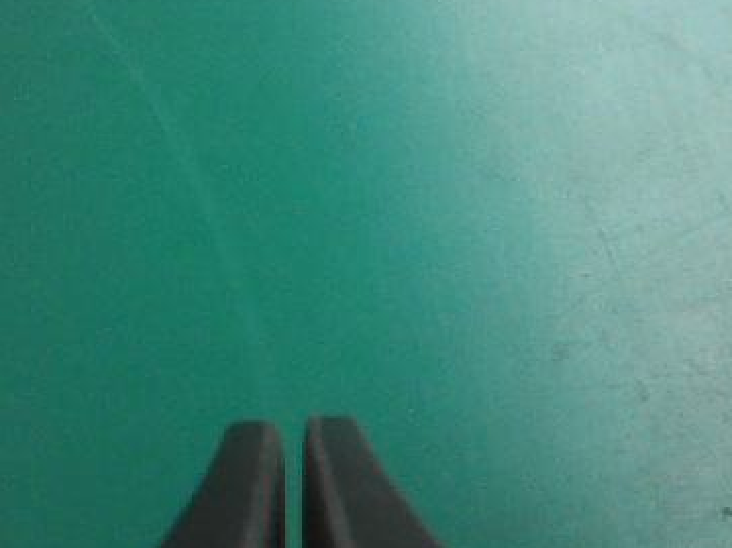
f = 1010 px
Q1. Depth reading at pixel [147, 441]? No need to be exact.
A1. 45 centimetres

Q2. What distance is pixel [718, 113] from the camera at? No need to be exact.
A2. 43 centimetres

Q3. I'm wondering how far pixel [147, 441] is from pixel [531, 324]. No need to be exact.
A3. 18 centimetres

Q4. Tell me the distance between the camera and pixel [531, 324]. No need to be exact.
A4. 42 centimetres

Q5. Pixel [716, 516] to pixel [361, 231], how far? No need to be exact.
A5. 18 centimetres

Q6. Determine whether pixel [716, 516] is positioned farther from the camera than pixel [361, 231].
A6. no

Q7. Compute the depth of pixel [82, 74] in camera coordinates. No need to be exact.
A7. 53 centimetres

